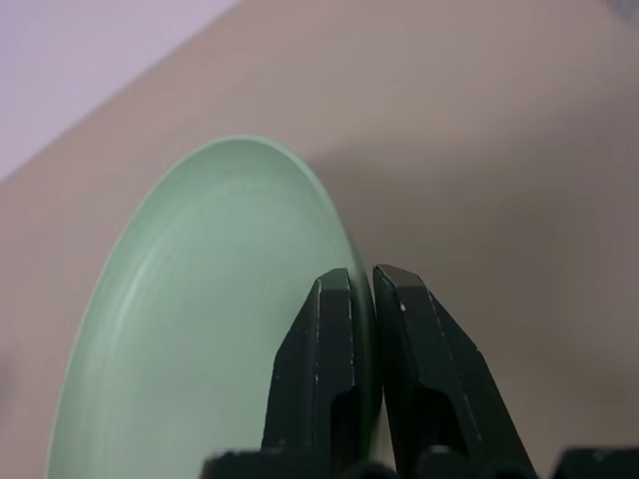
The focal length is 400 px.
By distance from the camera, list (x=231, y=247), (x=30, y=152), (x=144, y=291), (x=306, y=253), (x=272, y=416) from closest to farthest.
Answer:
(x=272, y=416)
(x=306, y=253)
(x=231, y=247)
(x=144, y=291)
(x=30, y=152)

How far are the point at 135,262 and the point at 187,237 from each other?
40 millimetres

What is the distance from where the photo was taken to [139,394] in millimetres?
183

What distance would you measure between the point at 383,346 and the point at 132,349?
15.8 cm

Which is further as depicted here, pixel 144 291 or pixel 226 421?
pixel 144 291

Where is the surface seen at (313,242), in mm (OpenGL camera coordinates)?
(0, -1, -129)

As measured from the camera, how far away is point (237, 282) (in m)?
0.155

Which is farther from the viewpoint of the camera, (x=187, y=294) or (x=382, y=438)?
(x=187, y=294)

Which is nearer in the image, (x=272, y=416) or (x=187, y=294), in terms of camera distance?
(x=272, y=416)

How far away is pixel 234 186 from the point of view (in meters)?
0.171

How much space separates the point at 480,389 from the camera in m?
0.064

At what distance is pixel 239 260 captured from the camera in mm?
157

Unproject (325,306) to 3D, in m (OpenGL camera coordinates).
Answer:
(0.002, -0.013, -0.077)

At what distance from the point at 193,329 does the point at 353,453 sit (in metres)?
0.119

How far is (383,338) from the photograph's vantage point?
0.263ft

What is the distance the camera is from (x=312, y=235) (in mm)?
131

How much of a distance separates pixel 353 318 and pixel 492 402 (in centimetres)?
2.7

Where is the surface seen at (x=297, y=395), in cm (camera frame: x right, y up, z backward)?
(-0.3, -2.5, -6.2)

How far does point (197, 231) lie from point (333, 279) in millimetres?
113

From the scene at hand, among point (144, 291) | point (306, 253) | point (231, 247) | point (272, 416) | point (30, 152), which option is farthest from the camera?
point (30, 152)

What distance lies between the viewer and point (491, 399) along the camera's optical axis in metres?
0.063

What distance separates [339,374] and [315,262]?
0.208 ft

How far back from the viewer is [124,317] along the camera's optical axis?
202 millimetres
